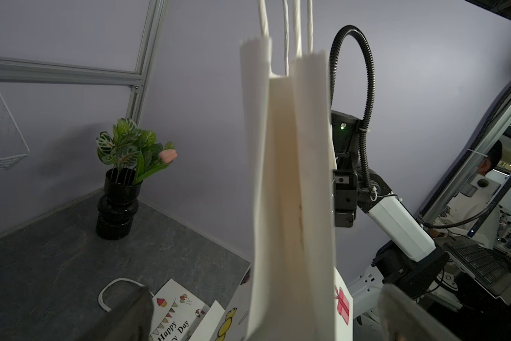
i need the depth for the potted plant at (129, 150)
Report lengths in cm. 61.9 centimetres
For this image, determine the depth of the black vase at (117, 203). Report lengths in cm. 63.4 centimetres
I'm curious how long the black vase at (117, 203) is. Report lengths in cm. 19.7 centimetres
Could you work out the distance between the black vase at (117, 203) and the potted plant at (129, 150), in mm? 142 millimetres
